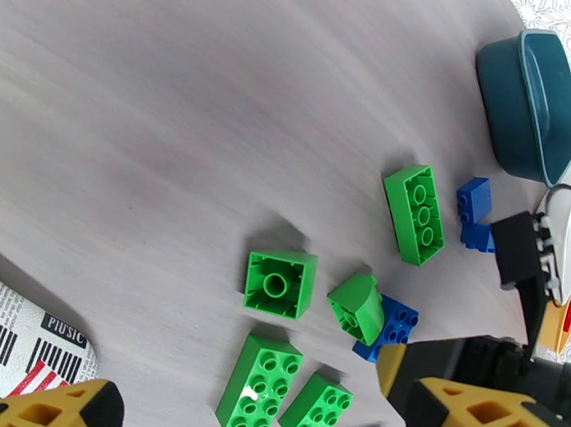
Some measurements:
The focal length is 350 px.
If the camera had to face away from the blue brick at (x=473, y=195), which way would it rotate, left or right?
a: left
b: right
a: left
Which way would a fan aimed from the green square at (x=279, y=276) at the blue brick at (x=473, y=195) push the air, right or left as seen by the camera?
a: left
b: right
b: right
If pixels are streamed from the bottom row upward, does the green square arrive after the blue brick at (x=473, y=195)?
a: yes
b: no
b: no
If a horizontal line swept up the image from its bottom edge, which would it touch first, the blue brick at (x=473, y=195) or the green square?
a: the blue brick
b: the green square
b: the green square
